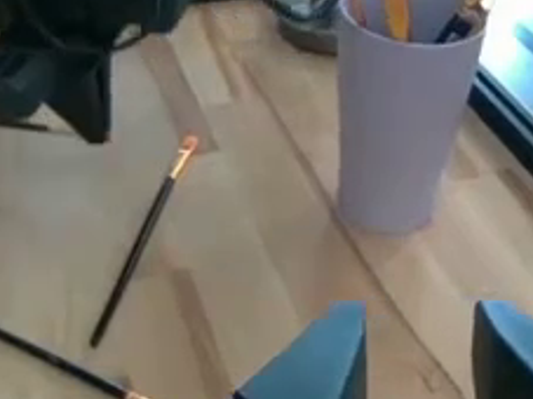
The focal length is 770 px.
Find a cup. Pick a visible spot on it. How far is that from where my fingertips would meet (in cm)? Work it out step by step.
Where the fingertips would meet: at (436, 339), depth: about 10.9 cm
Cup: at (405, 78), depth: about 37.2 cm
Ahead = object depth - fingertip depth = 37.2 - 10.9 = 26.3 cm
Right of the fingertips: about 1.0 cm
Down from the fingertips: about -8.2 cm
Total distance = sqrt(ahead^2 + right^2 + down^2) = sqrt(26.3^2 + 1.0^2 + (-8.2)^2) = 27.6 cm
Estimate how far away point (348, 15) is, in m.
0.394
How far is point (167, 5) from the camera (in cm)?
38.7
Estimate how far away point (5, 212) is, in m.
0.439
